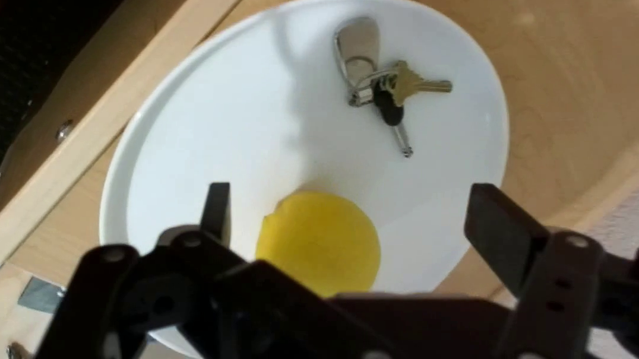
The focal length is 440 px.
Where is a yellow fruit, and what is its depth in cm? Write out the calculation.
Position in the image: (319, 238)
Opposite edges: (274, 212), (376, 273)
Size in the image = sqrt((376 - 274)^2 + (273 - 212)^2) = 119 px
Actual size: about 6.5 cm
Distance from the camera = focal length * actual size / size in the image = 440 * 6.5 / 119 = 24.0 cm
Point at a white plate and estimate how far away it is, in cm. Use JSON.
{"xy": [247, 122], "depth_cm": 24.1}
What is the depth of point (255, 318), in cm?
8.4
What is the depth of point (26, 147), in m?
0.275
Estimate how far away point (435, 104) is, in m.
0.271
